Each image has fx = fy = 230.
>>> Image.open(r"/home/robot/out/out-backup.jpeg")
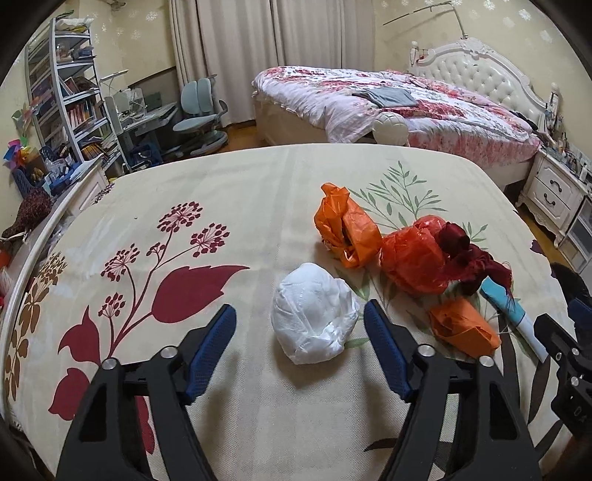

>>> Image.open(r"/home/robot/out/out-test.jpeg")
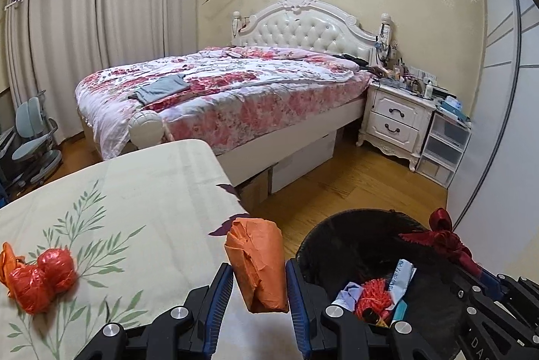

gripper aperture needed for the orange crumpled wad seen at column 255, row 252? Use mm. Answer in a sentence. From the image, the width of the orange crumpled wad seen at column 255, row 252 is estimated at 26 millimeters.
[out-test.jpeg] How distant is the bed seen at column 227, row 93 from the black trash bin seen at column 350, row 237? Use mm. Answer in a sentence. Between the black trash bin seen at column 350, row 237 and the bed seen at column 227, row 93, the distance is 594 millimeters.
